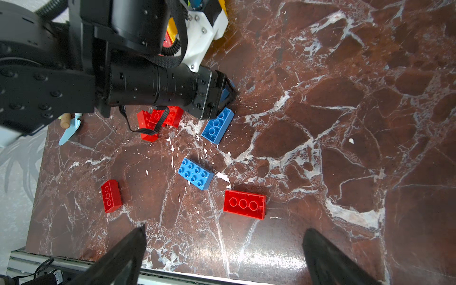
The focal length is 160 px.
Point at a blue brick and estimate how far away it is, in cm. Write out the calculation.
Pixel: (190, 170)
Edges: (180, 165), (209, 183)
Apparent size = √((209 - 180)² + (183 - 165)²) = 34 px
True size ≈ 6.6 cm
Depth = focal length × true size / apparent size = 160 × 6.6 / 34 = 31.1 cm
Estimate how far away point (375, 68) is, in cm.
23.3
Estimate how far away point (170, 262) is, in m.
0.303
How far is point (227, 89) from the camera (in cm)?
27.0
